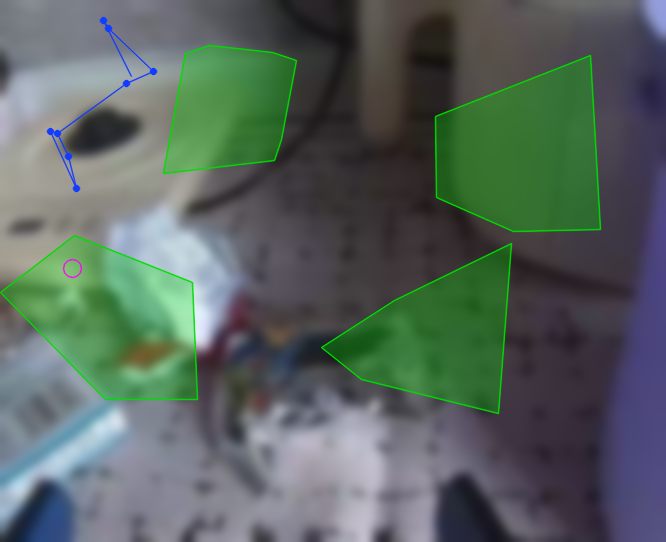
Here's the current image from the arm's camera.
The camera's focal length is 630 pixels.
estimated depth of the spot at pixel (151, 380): 25.2 centimetres
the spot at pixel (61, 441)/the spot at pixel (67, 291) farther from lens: The spot at pixel (67, 291)
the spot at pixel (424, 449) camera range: 23.0 centimetres
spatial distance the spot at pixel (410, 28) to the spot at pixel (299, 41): 14.4 centimetres
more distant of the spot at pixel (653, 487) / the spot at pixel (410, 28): The spot at pixel (410, 28)
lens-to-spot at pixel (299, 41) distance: 45.5 centimetres
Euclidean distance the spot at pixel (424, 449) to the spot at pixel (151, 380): 11.6 centimetres
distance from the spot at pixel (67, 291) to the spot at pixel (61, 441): 10.7 centimetres
